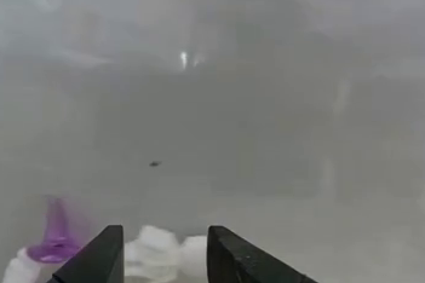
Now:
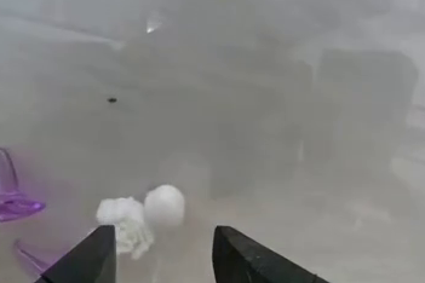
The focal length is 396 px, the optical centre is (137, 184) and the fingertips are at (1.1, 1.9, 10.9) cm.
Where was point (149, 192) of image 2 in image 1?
[189, 236]
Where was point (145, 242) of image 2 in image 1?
[172, 271]
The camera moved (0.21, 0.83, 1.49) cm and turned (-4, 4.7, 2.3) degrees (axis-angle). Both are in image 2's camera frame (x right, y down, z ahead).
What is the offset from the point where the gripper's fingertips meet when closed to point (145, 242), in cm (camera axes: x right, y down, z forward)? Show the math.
Same point in image 1: (172, 271)
Lens distortion: small
Corrected for the turn = (172, 271) rotated by (4, -4.7, -2.3) degrees = (142, 241)
Parallax in x = 142 − 145 = -3 px, too small to triangulate
Depth ≈ 13.2 cm
Right of the camera = (x − centre x) × depth ÷ focal length = (145 − 137) × 13.2 ÷ 396 = 0.3 cm
Down from the camera = (y − centre y) × depth ÷ focal length = (242 − 184) × 13.2 ÷ 396 = 1.9 cm
Offset = (right, down, depth) − fingertips = (0.3, 1.9, 13.2) − (1.1, 1.9, 10.9) = (-0.8, 0.0, 2.3) cm
Between the fingers? no
